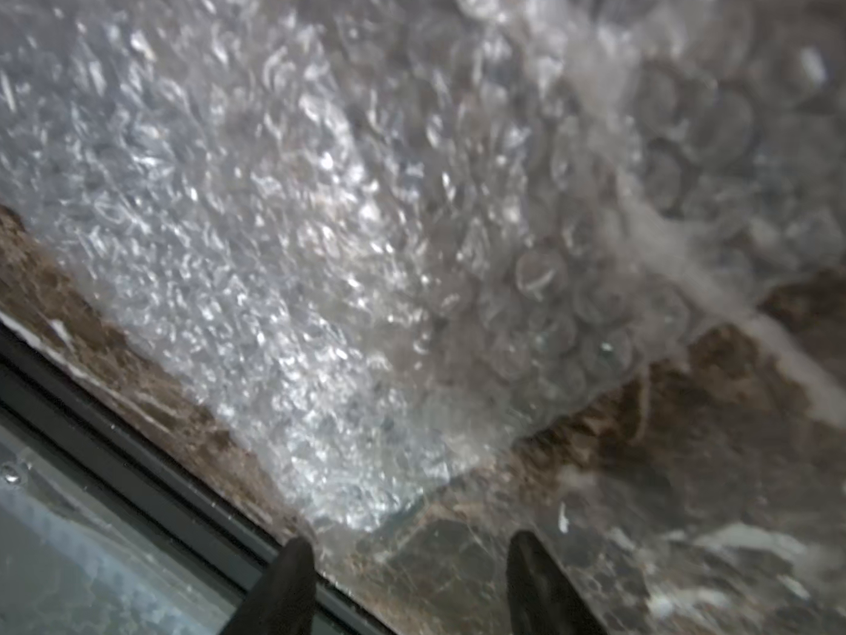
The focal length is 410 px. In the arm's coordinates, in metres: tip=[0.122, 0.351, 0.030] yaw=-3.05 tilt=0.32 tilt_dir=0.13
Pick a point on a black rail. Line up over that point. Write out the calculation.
Black rail: pixel (126, 441)
Spot straight below the gripper: (435, 487)
Error right in the image ~ -0.119 m
Error up in the image ~ -0.017 m (as if seen from straight overhead; perspective puts the point's pixel above the landing spot)
Image right, in the arm's axes = (cos(yaw), sin(yaw)) = (cos(-3.05), sin(-3.05)) = (-0.996, -0.091)
Image up, in the arm's axes = (-sin(yaw), cos(yaw)) = (0.091, -0.996)
Move = error right * image right + error up * image up = -0.119 * (-0.996, -0.091) + (-0.017) * (0.091, -0.996) = (0.117, 0.028) m
Target = tip + move = (0.122, 0.351) + (0.117, 0.028) = (0.239, 0.379) m
Length of the move = sqrt(0.117**2 + 0.028**2) = 0.120 m
Lined up before the move (within 0.02 m)? 0.120 >= 0.02, so no
